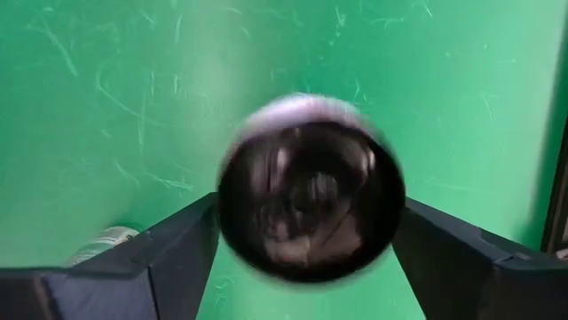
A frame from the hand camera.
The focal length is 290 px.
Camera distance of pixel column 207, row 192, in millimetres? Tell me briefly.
Pixel column 207, row 192 is at a depth of 248 millimetres.
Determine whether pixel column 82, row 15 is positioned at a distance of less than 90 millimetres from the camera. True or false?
False
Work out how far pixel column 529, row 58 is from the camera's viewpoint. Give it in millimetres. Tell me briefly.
From the viewpoint of this photo, pixel column 529, row 58 is 219 millimetres away.
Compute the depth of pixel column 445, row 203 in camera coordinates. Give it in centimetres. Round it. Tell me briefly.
The distance between the lens and pixel column 445, row 203 is 25 centimetres.
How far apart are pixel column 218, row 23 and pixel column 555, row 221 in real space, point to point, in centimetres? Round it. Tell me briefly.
As the crow flies, pixel column 218, row 23 to pixel column 555, row 221 is 32 centimetres.
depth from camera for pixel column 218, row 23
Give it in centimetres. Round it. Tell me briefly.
The camera sees pixel column 218, row 23 at a depth of 21 centimetres.
